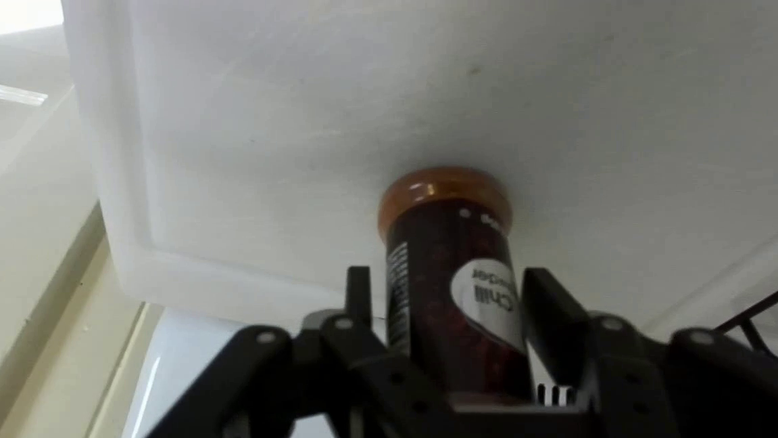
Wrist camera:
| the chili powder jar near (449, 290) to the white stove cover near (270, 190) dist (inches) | 3.3 |
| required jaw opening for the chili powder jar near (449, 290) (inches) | 1.7 |
